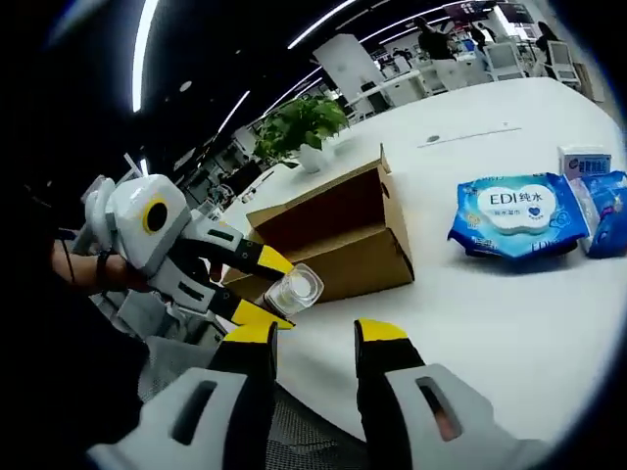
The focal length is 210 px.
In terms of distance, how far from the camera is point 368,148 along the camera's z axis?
0.642 meters

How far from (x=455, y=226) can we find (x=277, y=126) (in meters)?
0.620

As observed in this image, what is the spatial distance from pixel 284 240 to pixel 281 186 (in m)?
0.588

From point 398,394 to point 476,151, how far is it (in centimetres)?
44.1

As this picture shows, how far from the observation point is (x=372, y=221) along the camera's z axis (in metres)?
0.350

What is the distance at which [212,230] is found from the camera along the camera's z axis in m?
0.176

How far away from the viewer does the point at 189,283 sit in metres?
0.145

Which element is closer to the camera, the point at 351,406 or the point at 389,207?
the point at 351,406

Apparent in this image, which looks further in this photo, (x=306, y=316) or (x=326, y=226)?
(x=326, y=226)

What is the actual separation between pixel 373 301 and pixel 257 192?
1.178 meters

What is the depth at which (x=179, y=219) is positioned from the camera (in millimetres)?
155

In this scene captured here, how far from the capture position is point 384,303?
226 mm

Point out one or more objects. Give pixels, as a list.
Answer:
- blue wipes pack (519, 213)
- white table (549, 323)

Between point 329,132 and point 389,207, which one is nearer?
point 389,207

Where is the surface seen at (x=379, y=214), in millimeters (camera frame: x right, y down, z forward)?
(112, -28, 342)

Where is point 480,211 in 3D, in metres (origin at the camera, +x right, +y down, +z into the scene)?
(0.191, -0.024, 0.181)

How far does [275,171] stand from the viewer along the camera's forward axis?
1.416 metres

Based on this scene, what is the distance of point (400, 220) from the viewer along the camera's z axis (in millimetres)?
252
